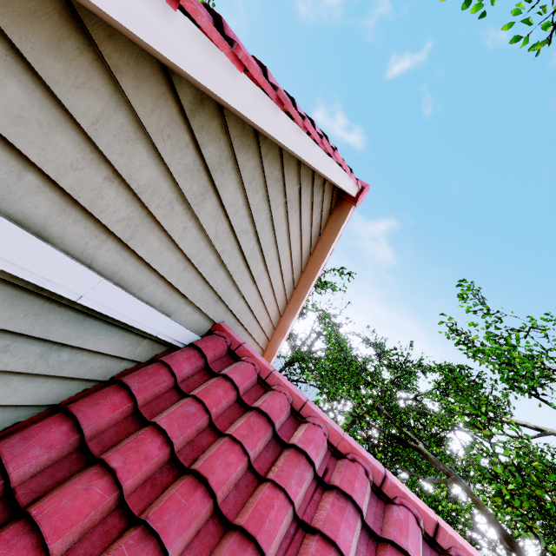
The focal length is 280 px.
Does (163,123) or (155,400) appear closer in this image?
(163,123)

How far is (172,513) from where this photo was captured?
186 centimetres

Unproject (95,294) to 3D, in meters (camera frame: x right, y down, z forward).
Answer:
(-1.16, 0.11, 1.77)

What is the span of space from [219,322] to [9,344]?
2.21 metres

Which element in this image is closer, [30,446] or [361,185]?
[30,446]

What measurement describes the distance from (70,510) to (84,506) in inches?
2.8

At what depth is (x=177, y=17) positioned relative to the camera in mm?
1035

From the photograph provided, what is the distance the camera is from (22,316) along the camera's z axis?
1542 mm

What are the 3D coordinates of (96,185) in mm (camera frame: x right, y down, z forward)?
(-934, -477, 1434)

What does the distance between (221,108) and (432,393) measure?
1058 centimetres

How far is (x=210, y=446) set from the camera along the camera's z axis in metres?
2.40

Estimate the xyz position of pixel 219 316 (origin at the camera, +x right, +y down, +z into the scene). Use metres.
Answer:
(-0.75, 0.49, 3.55)

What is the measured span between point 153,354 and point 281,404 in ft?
4.79

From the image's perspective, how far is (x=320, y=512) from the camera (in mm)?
2330

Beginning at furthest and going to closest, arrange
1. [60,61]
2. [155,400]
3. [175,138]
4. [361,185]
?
[361,185], [155,400], [175,138], [60,61]

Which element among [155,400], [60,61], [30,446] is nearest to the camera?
[60,61]

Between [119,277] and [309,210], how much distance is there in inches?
103

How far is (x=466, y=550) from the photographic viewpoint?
2537 mm

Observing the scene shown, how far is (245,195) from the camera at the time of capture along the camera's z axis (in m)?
2.48

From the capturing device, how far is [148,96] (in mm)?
1376

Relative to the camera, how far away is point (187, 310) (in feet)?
9.39

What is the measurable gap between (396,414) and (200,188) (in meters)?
16.0

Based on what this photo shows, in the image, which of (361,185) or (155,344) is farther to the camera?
(361,185)
